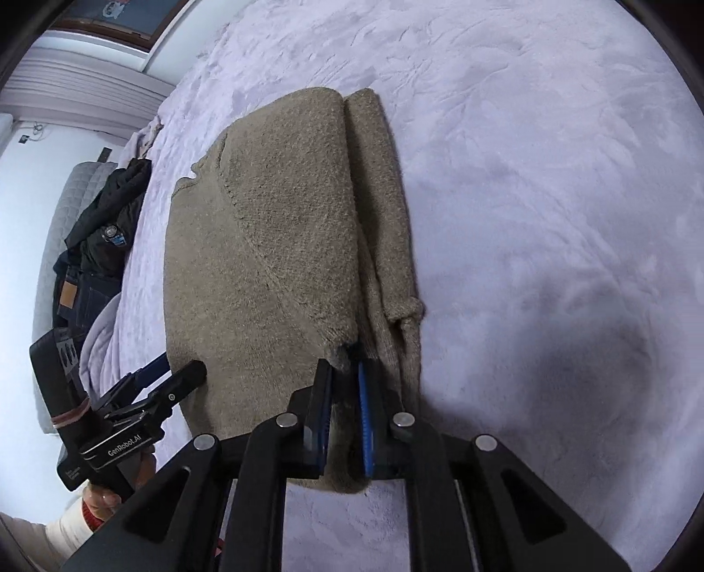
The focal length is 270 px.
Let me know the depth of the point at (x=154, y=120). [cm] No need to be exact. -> Close to 101 cm.
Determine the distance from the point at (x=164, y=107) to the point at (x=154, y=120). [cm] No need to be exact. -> It's about 13 cm.
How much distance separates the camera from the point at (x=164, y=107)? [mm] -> Around 947 mm.
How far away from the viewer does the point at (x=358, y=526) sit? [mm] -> That's 125 mm.
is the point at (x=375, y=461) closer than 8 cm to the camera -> Yes
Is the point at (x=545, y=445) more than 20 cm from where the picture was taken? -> No
